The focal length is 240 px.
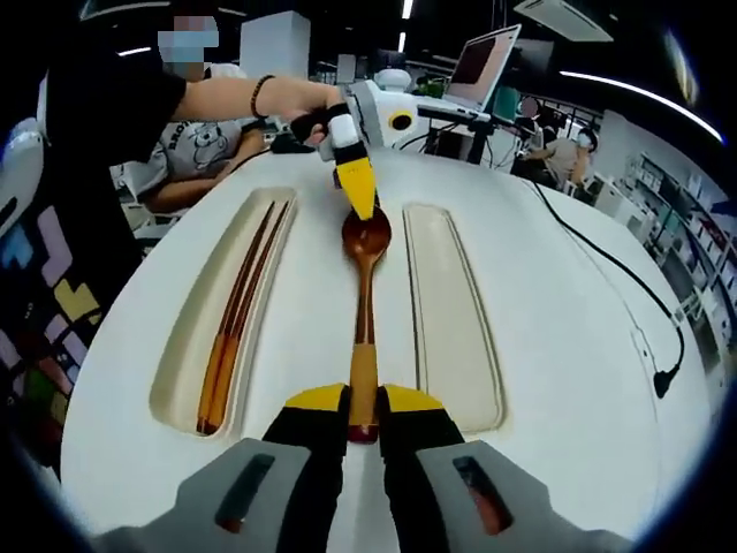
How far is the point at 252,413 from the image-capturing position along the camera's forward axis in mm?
105

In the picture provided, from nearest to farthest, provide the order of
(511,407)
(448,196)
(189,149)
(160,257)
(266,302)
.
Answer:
(511,407), (266,302), (160,257), (448,196), (189,149)

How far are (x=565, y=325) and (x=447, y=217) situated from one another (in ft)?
0.58

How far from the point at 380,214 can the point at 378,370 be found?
5.05 inches

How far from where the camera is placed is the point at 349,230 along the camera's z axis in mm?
199

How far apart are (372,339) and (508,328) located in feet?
0.35

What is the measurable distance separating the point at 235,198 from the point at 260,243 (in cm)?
12.0

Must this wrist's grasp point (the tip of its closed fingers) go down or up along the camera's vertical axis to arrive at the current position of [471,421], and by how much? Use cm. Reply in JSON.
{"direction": "down", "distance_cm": 2.8}

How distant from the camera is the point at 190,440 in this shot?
84 millimetres

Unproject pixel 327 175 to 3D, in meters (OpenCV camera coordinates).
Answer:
(-0.056, -0.145, 0.329)

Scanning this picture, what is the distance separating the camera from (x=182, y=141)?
0.39 metres

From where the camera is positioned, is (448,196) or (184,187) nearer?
(448,196)

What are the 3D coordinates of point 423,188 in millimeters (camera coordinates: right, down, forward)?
(82, -125, 325)

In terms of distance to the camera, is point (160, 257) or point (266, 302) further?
point (160, 257)

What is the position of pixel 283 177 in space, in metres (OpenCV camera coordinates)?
(-0.119, -0.141, 0.318)

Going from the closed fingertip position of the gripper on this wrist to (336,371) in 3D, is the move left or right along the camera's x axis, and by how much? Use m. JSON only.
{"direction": "left", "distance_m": 0.028}

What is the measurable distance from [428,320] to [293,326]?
9.1cm

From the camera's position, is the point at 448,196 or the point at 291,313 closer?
the point at 291,313

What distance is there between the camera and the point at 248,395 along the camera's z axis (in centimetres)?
11.2

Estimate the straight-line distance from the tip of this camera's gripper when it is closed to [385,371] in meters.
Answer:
0.005

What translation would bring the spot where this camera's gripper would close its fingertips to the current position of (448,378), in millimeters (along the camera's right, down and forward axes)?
(38, 7, 3)

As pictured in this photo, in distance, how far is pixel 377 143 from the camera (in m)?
0.25

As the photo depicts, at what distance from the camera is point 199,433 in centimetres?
8.7

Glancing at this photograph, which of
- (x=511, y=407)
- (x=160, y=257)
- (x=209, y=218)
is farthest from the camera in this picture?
(x=209, y=218)

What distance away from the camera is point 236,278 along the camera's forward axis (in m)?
0.17

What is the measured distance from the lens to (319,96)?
219mm

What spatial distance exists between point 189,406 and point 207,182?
0.53 m
